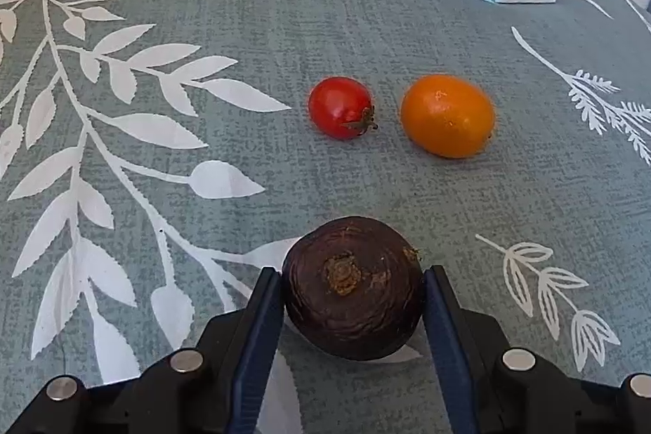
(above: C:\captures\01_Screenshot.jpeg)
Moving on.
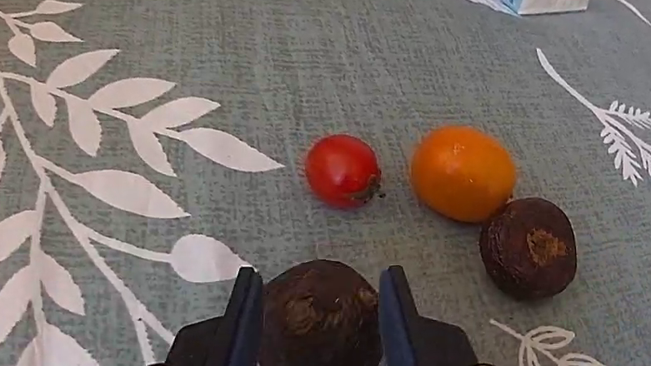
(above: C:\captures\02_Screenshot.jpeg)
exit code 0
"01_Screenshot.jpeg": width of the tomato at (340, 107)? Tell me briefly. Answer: The tomato at (340, 107) has a width of 2.8 centimetres.
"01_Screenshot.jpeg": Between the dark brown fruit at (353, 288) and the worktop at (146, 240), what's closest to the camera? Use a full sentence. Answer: Of the dark brown fruit at (353, 288) and the worktop at (146, 240), the camera is closer to the dark brown fruit.
